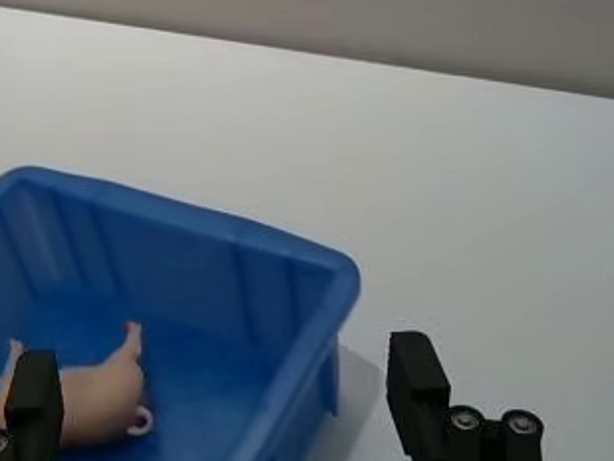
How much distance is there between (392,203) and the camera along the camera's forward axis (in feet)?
1.41

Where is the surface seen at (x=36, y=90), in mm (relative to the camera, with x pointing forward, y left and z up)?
(538, 194, 100)

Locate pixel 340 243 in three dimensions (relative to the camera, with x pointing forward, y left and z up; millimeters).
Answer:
(411, -16, -6)

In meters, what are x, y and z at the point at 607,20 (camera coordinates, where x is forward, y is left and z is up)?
(0.456, -0.168, 0.119)

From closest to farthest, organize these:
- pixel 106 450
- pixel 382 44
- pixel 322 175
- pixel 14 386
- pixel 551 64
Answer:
pixel 14 386, pixel 106 450, pixel 322 175, pixel 551 64, pixel 382 44

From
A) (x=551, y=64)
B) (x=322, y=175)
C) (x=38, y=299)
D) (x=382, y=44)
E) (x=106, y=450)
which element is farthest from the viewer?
(x=382, y=44)

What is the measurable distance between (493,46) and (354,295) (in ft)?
0.86

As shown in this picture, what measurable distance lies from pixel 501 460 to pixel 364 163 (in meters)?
0.31

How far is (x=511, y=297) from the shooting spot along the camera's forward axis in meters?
0.38

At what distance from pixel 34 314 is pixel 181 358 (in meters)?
0.08

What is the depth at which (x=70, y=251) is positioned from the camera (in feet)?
1.23

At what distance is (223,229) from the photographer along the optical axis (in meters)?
0.32

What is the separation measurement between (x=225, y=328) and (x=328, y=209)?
105 mm

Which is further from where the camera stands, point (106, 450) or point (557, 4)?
point (557, 4)

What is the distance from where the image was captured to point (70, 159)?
478 millimetres

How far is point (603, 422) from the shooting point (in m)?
0.33

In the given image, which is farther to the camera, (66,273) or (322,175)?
(322,175)

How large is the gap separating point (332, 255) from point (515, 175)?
0.17 metres

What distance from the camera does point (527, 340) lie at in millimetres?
361

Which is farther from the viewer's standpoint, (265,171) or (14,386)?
(265,171)

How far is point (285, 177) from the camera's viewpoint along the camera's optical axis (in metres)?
0.45

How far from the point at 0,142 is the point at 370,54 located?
0.840 ft

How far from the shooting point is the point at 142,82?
535 mm
